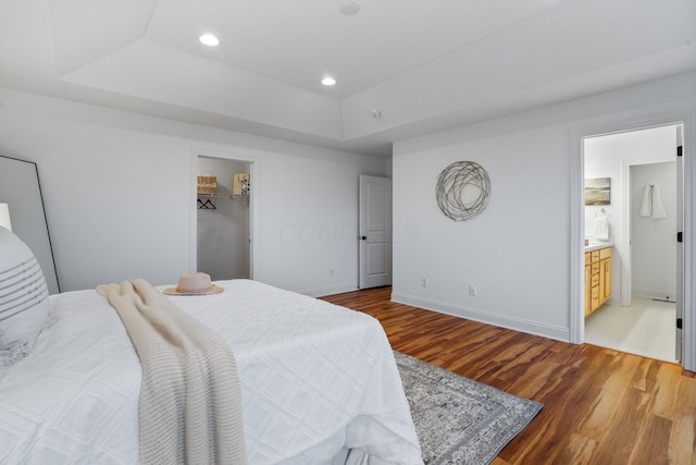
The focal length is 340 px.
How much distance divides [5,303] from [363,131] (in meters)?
3.94

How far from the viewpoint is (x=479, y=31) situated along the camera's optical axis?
8.97 feet

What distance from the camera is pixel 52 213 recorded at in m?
3.17

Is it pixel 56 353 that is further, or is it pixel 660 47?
pixel 660 47

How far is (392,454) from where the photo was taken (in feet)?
4.51

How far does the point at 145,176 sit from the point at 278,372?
3.39m

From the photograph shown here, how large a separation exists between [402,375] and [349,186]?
3.62 m

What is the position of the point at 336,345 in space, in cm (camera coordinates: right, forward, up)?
(-5, 134, -45)

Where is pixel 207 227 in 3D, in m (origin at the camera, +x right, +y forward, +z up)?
(-2.36, 5.64, 0.09)

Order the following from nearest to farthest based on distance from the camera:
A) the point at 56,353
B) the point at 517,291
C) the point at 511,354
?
the point at 56,353 → the point at 511,354 → the point at 517,291

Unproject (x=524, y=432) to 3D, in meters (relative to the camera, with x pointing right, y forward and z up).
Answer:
(0.97, 1.85, -1.10)

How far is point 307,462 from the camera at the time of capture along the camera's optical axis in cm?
122

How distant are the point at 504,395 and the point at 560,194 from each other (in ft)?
6.84

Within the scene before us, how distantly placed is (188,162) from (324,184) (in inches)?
78.4

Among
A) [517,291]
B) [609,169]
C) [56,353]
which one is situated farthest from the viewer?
[609,169]

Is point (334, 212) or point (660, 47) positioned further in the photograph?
point (334, 212)

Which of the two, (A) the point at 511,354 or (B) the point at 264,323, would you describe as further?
(A) the point at 511,354

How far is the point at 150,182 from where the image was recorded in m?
3.72

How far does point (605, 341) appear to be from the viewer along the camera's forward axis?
10.7 feet

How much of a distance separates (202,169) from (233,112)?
7.48 feet

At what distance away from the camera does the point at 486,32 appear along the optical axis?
9.01 ft

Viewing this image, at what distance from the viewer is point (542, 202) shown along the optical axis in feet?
11.2

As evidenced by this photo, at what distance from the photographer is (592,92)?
9.80 feet
